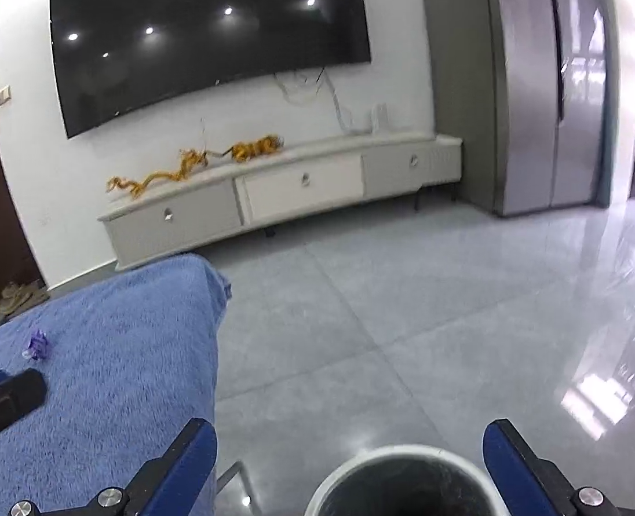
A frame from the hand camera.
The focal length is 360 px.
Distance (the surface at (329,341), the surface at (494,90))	139.9cm.
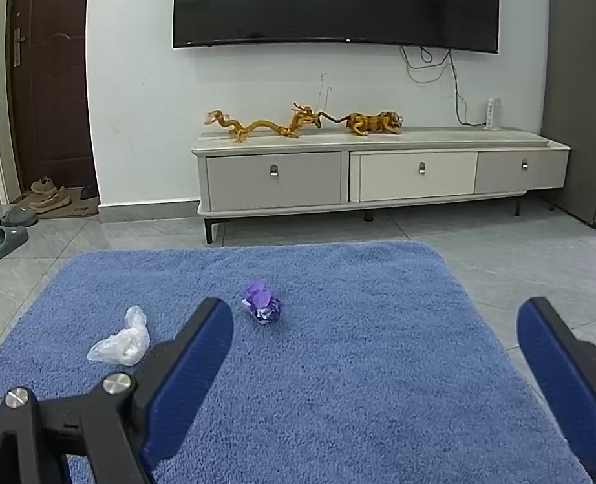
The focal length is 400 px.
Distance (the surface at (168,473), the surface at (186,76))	172.6cm.
